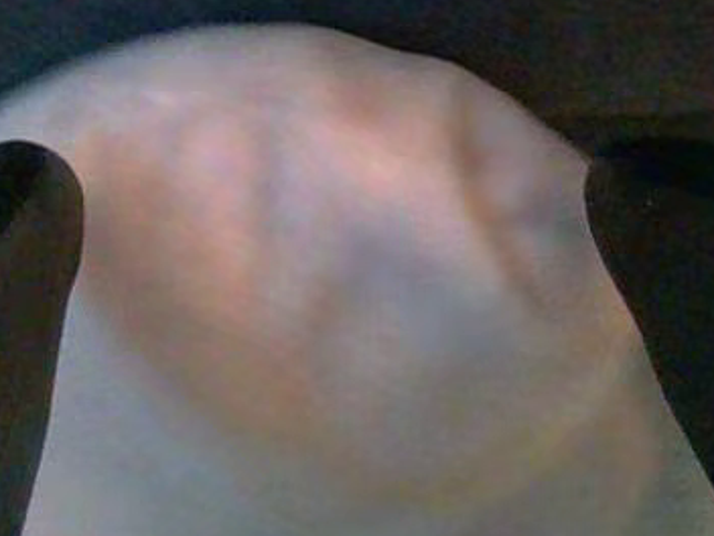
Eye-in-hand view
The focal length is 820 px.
| point (x=370, y=370) camera distance | 0.121 meters |
| Distance (point (x=394, y=27), point (x=343, y=366)) | 0.051 meters |
| point (x=140, y=287) ↔ point (x=370, y=370) distance | 0.035 meters |
| point (x=343, y=366) range from camera | 0.120 meters |
| point (x=422, y=23) distance to camera | 0.120 meters |
